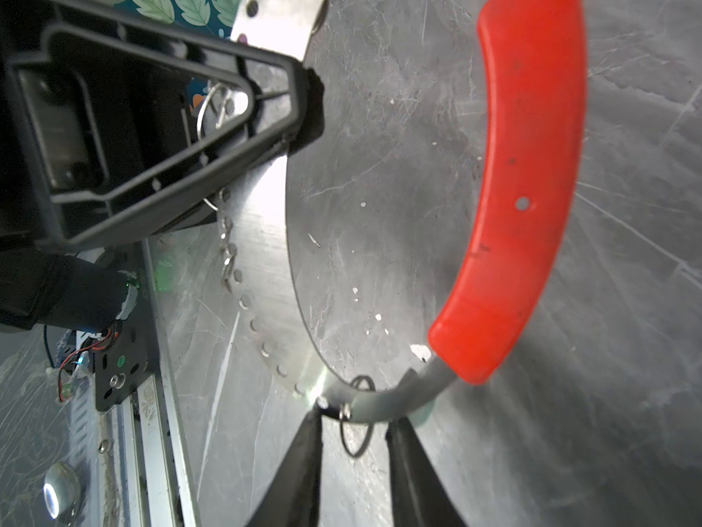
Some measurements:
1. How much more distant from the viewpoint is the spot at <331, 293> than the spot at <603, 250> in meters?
0.066
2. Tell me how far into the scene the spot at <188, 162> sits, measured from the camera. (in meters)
0.082
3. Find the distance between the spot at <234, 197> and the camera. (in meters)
0.090
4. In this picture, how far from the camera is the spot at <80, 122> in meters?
0.084
